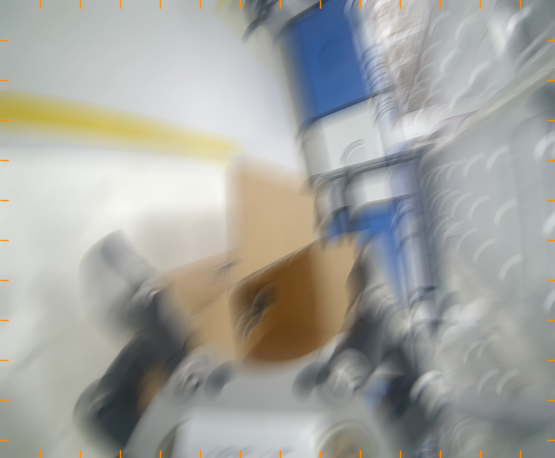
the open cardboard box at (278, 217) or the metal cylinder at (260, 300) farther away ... the metal cylinder
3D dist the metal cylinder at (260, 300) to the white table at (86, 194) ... 0.31 m
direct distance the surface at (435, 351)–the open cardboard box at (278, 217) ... 5.89 m
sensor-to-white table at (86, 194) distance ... 0.24 m
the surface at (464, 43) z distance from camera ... 3.02 m
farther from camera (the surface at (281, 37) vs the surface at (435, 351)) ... the surface at (435, 351)
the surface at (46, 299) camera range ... 0.20 m
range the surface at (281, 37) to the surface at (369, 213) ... 2.93 m
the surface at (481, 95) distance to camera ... 3.13 m
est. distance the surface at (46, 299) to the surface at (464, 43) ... 5.60 m
